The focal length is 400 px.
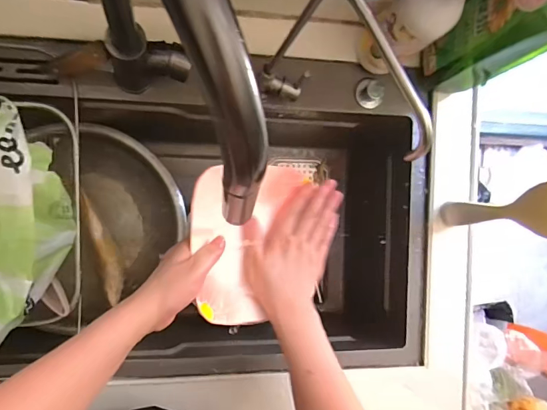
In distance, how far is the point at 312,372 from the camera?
44.0 centimetres

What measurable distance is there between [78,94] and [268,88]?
0.832 ft

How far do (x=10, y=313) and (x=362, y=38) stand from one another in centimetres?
57.5

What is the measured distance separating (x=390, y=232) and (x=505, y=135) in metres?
1.288

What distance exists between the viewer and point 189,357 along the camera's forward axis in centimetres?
56.2

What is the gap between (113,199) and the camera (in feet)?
2.222

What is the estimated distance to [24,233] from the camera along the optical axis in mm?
406

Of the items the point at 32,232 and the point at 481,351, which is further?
the point at 481,351

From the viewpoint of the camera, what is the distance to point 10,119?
0.387m

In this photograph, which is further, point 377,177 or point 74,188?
point 377,177

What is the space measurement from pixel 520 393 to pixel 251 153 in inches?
28.40

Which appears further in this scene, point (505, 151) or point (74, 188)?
point (505, 151)

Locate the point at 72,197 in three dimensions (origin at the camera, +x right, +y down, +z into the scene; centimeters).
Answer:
(-26.9, -0.9, 51.7)

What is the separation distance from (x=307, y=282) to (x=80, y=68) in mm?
391

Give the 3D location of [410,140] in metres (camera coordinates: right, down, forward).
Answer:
(0.204, -0.095, 0.649)

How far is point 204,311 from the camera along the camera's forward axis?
0.427 meters

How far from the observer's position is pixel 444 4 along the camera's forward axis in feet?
1.566

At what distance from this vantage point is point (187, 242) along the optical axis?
16.82 inches

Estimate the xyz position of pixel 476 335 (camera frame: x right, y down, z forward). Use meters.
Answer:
(0.357, 0.236, 0.741)

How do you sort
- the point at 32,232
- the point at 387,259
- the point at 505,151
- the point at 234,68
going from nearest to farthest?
1. the point at 234,68
2. the point at 32,232
3. the point at 387,259
4. the point at 505,151

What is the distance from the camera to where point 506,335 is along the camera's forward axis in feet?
2.359

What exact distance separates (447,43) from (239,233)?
0.370 m

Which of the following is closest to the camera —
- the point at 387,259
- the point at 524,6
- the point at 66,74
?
the point at 524,6
